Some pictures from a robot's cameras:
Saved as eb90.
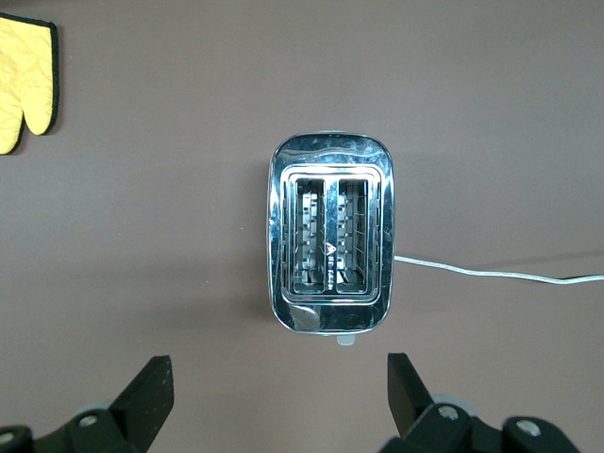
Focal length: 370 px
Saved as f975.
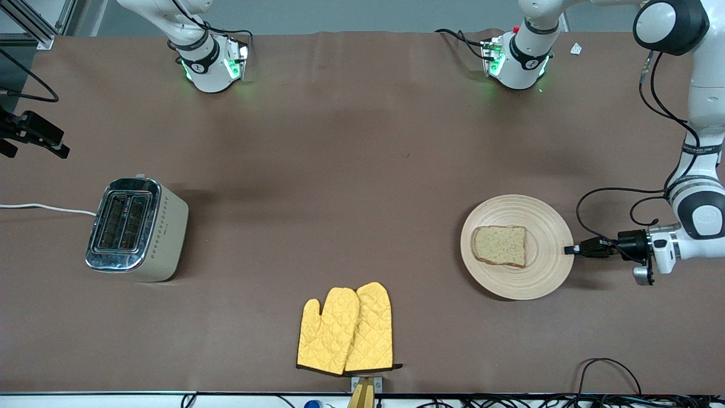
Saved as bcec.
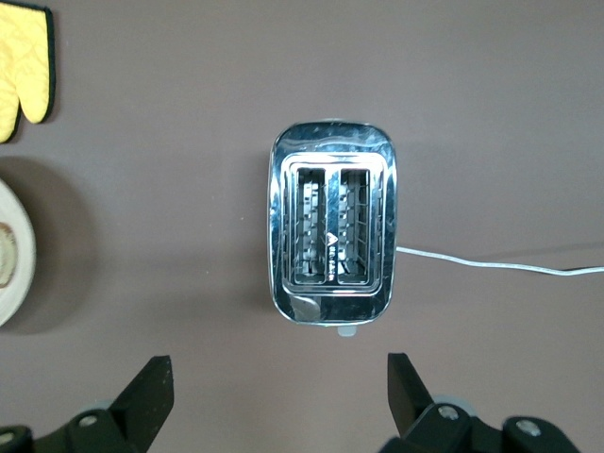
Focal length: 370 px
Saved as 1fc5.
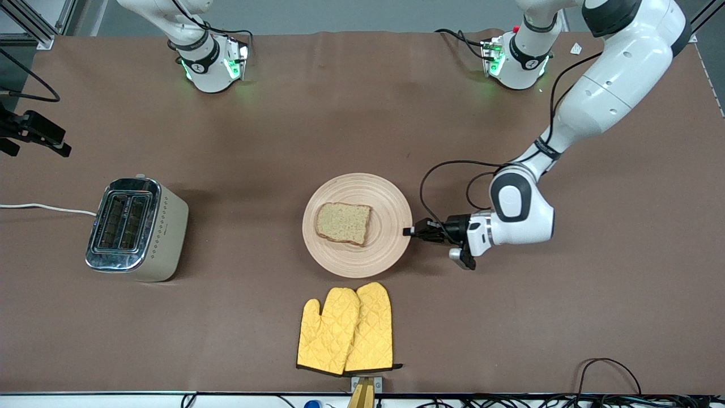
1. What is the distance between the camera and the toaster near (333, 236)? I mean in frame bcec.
43.8 centimetres
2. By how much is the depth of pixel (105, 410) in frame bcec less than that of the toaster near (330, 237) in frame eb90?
33.0 centimetres
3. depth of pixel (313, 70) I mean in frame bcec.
59.7 centimetres
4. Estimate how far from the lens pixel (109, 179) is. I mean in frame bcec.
61.3 centimetres
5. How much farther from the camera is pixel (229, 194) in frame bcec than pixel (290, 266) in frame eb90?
16.9 centimetres
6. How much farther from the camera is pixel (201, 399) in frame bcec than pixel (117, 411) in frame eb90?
53.1 centimetres
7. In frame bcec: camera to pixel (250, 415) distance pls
64.9 centimetres
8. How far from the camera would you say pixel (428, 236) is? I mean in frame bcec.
62.1 centimetres
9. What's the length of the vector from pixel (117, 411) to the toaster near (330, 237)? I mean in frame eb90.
34.3 centimetres
